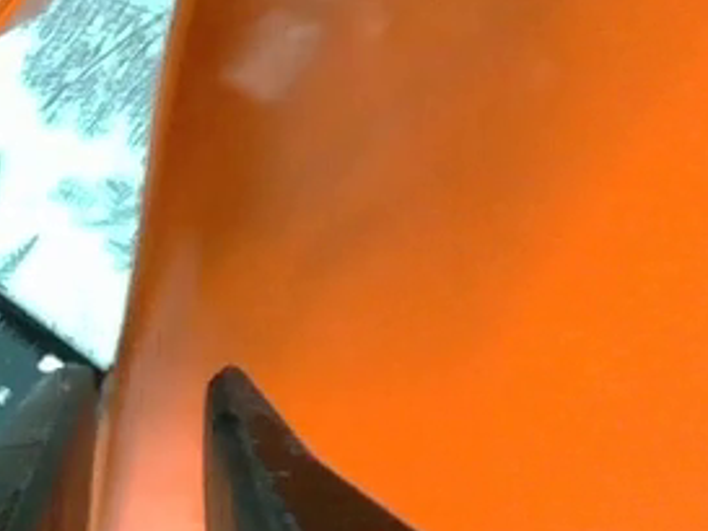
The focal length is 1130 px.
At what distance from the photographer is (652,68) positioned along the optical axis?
6.71 inches

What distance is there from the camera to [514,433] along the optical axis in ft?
0.653

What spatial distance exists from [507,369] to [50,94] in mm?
177

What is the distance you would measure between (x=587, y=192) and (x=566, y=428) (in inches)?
1.78

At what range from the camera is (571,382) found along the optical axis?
197 mm

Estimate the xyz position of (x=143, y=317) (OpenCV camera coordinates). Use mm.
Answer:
(-32, 8, 165)

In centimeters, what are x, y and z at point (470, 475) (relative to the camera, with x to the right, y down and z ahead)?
(1.9, 3.6, 20.0)

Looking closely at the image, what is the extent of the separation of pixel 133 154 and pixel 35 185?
0.104 feet

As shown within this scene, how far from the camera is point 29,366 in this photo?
1.126ft

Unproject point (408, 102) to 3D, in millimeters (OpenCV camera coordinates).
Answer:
(7, -23, 162)

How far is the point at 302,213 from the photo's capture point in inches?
6.51

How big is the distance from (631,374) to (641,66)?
0.056 meters

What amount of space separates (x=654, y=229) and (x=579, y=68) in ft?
0.106

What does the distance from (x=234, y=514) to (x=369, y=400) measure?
0.075 m

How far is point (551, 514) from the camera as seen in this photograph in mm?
211

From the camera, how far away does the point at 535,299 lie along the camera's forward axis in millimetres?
186

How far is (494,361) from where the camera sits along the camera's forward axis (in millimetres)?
190

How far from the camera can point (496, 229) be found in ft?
0.582
